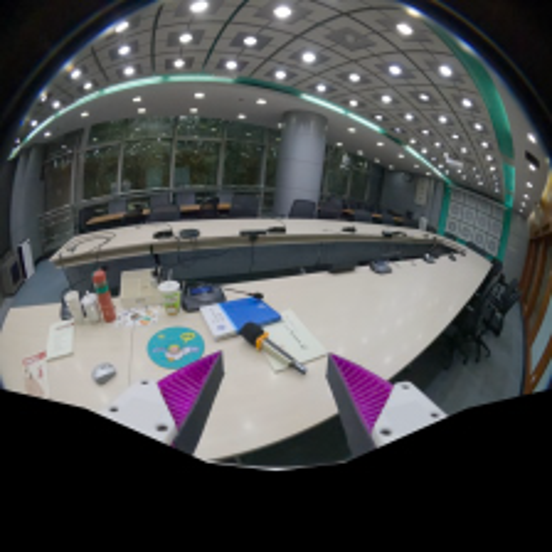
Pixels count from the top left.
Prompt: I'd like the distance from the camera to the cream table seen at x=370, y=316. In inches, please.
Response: 39.4 inches

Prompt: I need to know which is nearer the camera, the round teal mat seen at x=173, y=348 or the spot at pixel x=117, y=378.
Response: the spot at pixel x=117, y=378

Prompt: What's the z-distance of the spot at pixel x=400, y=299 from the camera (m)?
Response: 1.201 metres

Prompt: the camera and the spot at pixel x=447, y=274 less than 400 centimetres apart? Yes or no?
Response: yes

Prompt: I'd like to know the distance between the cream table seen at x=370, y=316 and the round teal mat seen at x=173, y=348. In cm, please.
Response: 90.3 centimetres

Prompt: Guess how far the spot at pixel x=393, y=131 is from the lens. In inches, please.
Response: 158.5 inches

